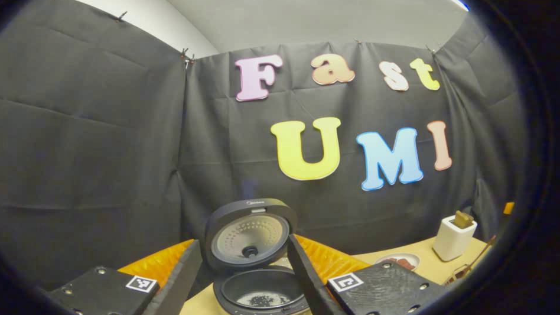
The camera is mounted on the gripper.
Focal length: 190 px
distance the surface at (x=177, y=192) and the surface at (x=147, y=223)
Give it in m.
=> 0.289 m.
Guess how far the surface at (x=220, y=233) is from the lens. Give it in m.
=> 0.363 m.
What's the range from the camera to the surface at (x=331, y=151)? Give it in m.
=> 0.877 m.
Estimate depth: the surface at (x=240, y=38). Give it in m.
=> 2.740 m.
